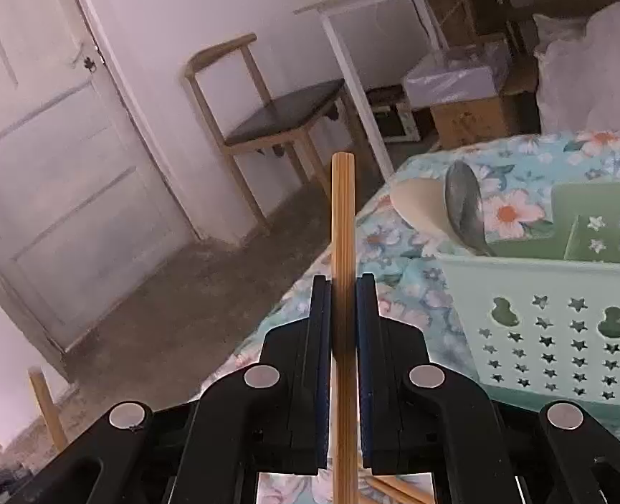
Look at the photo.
Q: Range to pixel [146, 301]?
A: 0.89 meters
B: 3.03 meters
C: 0.48 meters
D: 1.64 meters
A: D
Q: the depth at pixel [193, 355]?
A: 1.27 meters
B: 2.25 meters
A: A
Q: In this image, which is closer: pixel [571, 34] or pixel [212, 165]?
A: pixel [212, 165]
B: pixel [571, 34]
A: B
Q: From the camera's point of view, is pixel [183, 371] or pixel [54, 221] farther away?
A: pixel [54, 221]
B: pixel [183, 371]
A: A
Q: Can you tell how far pixel [302, 424] is from the camera?
A: 0.08 meters
B: 0.04 meters
C: 0.02 meters
D: 0.16 meters
A: A
